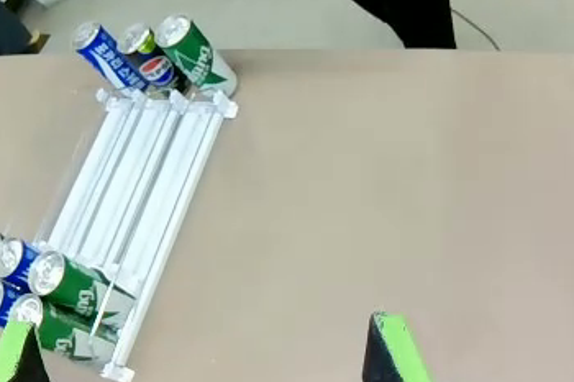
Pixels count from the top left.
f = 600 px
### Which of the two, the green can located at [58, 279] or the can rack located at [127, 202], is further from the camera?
The can rack, I'd say.

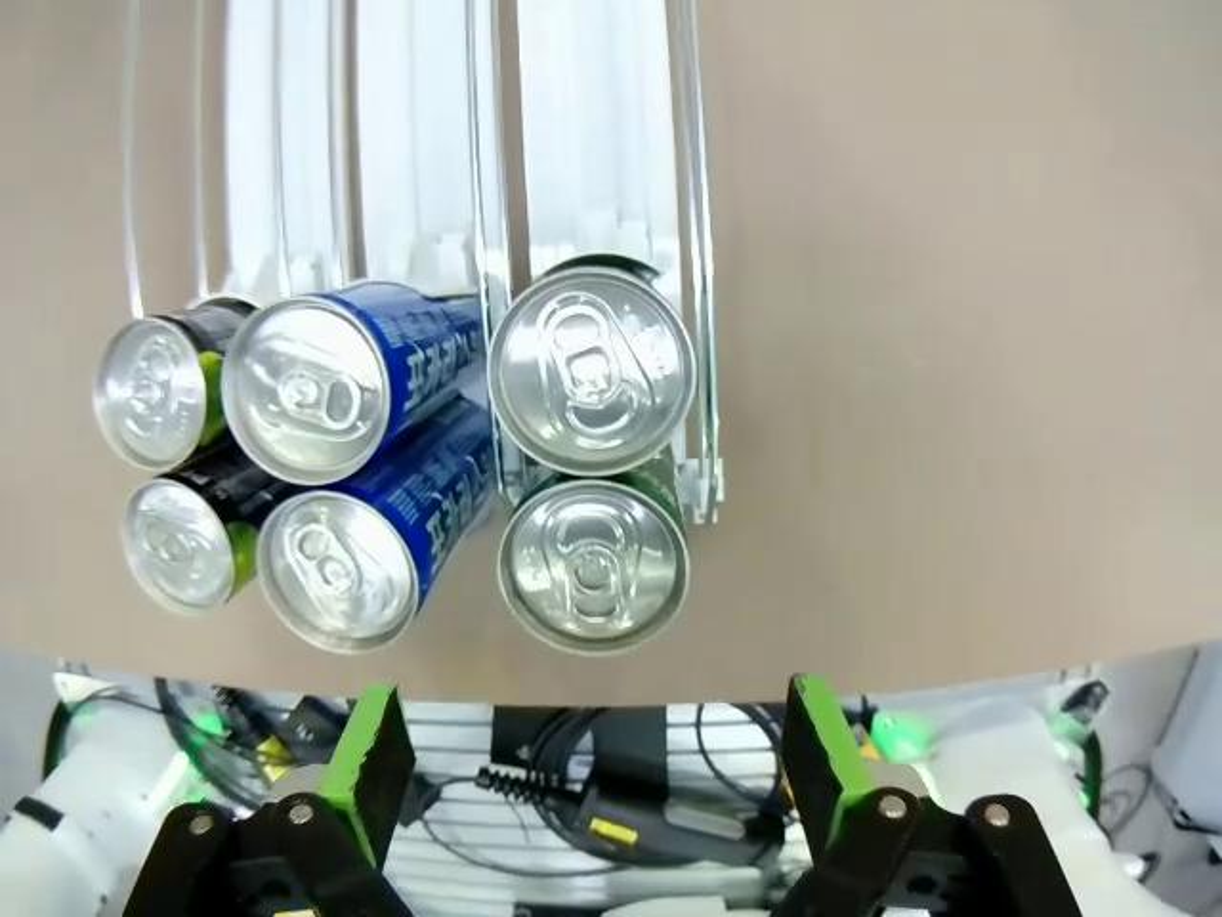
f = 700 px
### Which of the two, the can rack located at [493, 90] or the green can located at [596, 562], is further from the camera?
The can rack, I'd say.

